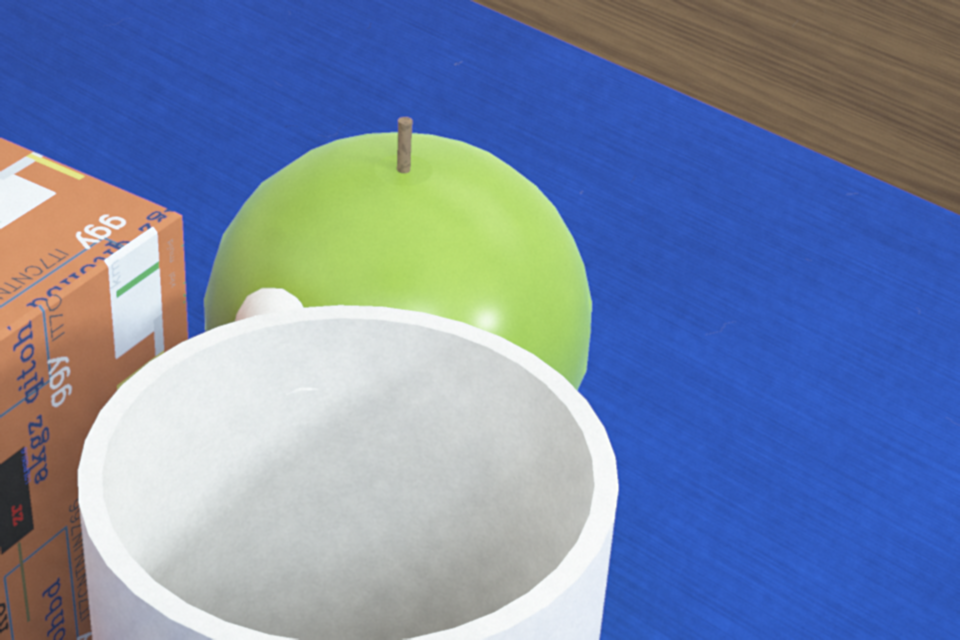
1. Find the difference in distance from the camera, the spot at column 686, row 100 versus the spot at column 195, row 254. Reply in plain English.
By about 0.068 m.
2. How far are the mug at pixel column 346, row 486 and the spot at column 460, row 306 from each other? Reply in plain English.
The distance is about 0.047 m.
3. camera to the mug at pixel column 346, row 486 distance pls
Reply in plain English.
The depth is 0.294 m.
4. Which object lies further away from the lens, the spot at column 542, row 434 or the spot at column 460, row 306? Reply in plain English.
I think the spot at column 460, row 306.
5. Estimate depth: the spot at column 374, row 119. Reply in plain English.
0.485 m or so.
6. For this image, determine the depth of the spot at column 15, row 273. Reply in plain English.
Somewhere near 0.289 m.
